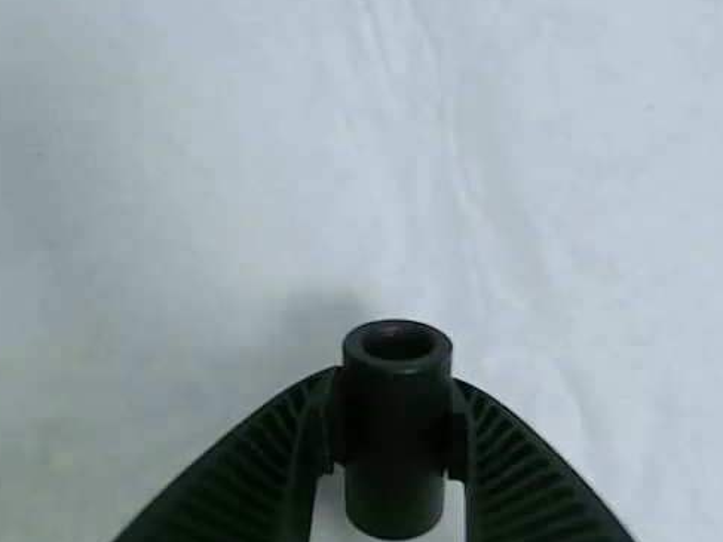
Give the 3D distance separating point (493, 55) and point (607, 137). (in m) About 0.029 metres
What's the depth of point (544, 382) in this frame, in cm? About 13.6 centimetres
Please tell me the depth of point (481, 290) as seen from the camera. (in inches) About 5.5 inches
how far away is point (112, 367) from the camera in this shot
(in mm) About 150 millimetres
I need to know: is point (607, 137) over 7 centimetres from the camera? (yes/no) Yes
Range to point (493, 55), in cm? About 14.1 centimetres
